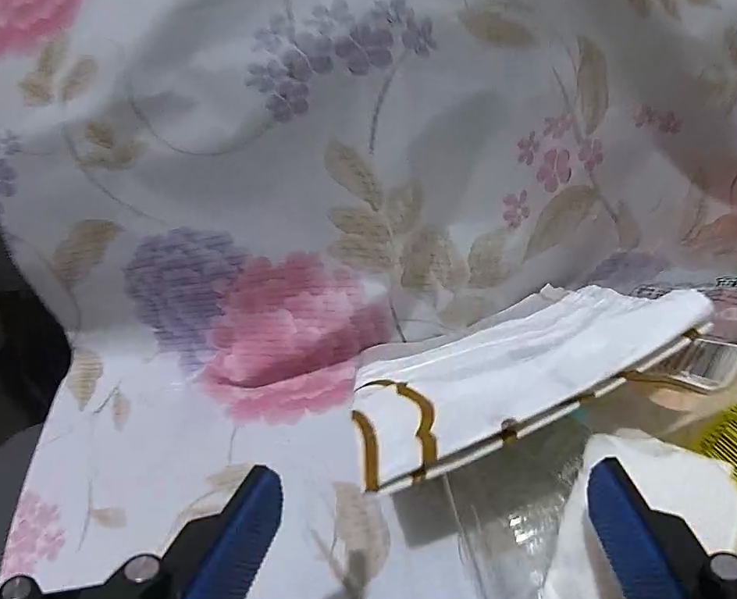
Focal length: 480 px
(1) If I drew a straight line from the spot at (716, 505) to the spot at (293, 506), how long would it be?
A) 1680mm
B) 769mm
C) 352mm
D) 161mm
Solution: D
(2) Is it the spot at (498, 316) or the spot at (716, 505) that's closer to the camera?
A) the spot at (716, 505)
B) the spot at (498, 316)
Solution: A
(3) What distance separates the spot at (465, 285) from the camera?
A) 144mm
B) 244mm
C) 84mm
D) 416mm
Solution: B
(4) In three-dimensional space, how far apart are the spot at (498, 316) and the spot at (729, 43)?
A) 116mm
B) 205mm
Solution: B
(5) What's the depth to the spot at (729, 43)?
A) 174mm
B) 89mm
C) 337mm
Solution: A
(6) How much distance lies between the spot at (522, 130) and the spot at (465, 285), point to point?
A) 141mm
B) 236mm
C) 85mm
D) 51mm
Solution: C
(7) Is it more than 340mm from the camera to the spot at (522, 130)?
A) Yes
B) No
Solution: B
